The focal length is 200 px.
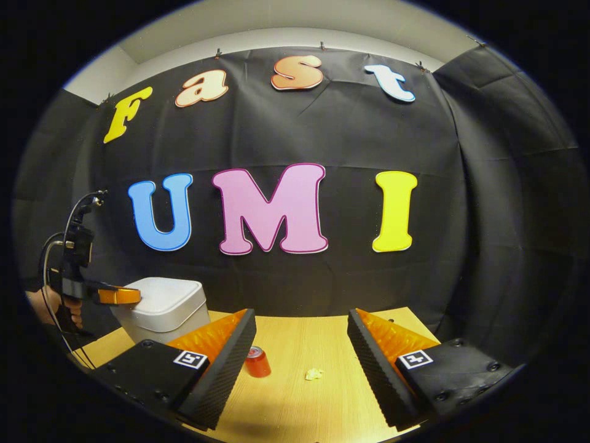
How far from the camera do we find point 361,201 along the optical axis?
2.011 ft

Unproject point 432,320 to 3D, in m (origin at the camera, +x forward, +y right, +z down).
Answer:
(0.677, 0.698, 0.560)

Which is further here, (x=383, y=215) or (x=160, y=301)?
(x=383, y=215)

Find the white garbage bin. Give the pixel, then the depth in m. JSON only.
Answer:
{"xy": [165, 307], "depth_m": 0.277}

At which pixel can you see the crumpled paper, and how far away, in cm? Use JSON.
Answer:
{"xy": [314, 373], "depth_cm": 38.6}

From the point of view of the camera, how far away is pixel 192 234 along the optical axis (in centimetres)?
65.3

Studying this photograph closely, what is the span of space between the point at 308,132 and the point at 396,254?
0.574m

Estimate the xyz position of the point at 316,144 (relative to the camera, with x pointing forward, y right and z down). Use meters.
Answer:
(0.593, 0.069, -0.286)

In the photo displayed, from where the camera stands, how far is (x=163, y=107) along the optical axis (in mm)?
530

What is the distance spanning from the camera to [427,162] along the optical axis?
583 millimetres

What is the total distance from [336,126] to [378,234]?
0.441 meters

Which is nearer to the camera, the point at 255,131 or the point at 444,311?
the point at 255,131

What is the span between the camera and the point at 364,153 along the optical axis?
0.591 m

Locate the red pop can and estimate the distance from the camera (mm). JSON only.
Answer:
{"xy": [257, 362], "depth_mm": 341}

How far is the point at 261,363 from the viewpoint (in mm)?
348

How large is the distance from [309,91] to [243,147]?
1.134 ft

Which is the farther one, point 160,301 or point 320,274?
point 320,274

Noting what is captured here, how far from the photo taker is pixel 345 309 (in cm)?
70.4

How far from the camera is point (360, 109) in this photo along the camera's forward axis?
1.869 feet

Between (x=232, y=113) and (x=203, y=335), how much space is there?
0.735 metres

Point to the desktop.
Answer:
(292, 406)
